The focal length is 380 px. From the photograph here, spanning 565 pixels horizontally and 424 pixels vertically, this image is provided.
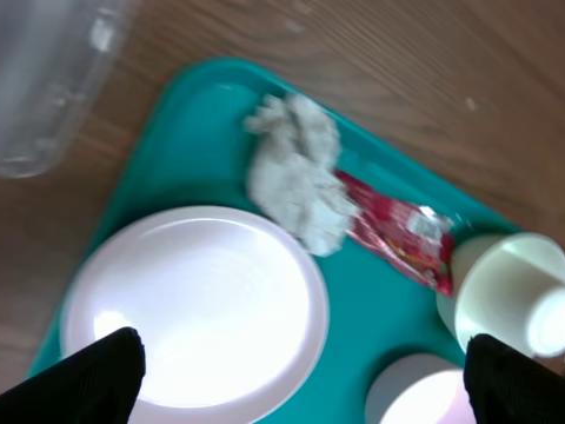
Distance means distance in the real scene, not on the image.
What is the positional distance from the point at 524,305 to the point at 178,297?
0.259m

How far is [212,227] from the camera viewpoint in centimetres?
28.2

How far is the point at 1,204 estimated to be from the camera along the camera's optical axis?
0.260 m

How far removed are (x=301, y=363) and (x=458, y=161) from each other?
0.722ft

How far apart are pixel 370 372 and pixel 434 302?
0.294 feet

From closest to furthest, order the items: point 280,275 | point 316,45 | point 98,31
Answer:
point 98,31
point 316,45
point 280,275

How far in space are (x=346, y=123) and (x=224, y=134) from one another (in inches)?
3.56

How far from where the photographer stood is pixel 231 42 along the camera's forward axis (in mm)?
269

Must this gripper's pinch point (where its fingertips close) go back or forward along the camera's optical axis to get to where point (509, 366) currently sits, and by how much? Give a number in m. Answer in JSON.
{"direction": "back", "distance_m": 0.021}

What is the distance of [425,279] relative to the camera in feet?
1.022

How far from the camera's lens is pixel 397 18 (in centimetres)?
29.0

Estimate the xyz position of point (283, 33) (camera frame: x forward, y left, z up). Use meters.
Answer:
(0.275, -0.001, 0.128)

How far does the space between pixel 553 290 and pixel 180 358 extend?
28.8cm

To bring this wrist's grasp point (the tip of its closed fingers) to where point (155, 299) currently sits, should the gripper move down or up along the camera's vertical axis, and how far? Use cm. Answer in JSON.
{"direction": "down", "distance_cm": 3.1}

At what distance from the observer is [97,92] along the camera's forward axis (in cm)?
25.8

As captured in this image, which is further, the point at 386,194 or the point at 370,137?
the point at 386,194

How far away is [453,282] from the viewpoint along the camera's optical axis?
12.27 inches

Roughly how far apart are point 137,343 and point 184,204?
0.193 m

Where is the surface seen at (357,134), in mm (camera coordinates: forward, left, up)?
(288, -57, 59)

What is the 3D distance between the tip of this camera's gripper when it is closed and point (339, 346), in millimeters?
262

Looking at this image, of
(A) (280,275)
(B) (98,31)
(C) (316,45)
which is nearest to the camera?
(B) (98,31)

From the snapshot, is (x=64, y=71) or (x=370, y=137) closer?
(x=64, y=71)

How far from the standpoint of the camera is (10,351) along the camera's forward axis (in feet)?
0.922

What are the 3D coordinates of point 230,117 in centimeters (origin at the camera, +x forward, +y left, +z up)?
(27.6, 3.7, 6.7)

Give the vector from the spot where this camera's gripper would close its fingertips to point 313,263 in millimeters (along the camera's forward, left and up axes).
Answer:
(204, -20, -6)

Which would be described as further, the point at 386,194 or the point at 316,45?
the point at 386,194

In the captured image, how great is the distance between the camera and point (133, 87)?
0.262 m
